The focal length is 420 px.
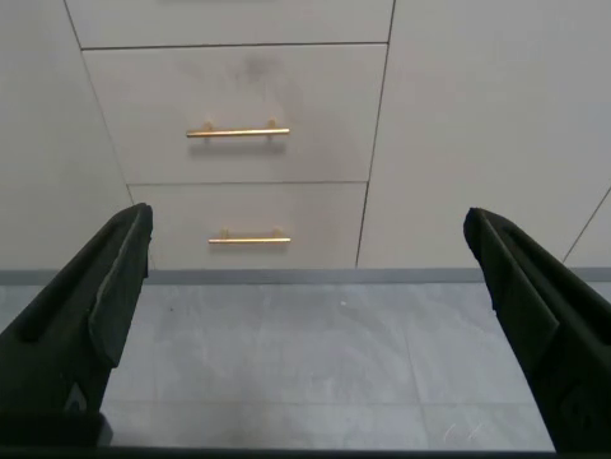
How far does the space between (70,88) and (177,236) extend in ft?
1.07

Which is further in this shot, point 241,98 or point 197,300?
point 197,300

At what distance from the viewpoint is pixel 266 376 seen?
81.4cm

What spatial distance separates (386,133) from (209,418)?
596mm

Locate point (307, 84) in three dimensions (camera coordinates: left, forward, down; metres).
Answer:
(-0.002, 0.604, -0.208)

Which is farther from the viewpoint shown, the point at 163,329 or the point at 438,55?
the point at 163,329

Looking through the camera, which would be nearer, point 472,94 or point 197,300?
point 472,94

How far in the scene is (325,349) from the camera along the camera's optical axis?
0.84m

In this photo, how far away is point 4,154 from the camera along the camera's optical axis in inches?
25.82

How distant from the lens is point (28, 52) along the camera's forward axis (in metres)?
0.54

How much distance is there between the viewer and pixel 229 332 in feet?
2.83

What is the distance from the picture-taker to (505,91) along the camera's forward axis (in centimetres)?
64.1

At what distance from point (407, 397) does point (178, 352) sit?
45.4cm

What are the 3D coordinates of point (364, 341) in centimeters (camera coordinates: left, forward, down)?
(-11.7, 85.2, 22.3)

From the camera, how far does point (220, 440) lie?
2.452 ft

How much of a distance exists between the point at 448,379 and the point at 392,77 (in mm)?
565

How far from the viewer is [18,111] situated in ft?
1.98

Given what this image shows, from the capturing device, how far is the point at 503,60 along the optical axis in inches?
23.85

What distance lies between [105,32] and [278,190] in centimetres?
35.2

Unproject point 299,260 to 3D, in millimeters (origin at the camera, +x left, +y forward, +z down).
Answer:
(14, 885, 65)

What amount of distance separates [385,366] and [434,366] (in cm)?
9.5
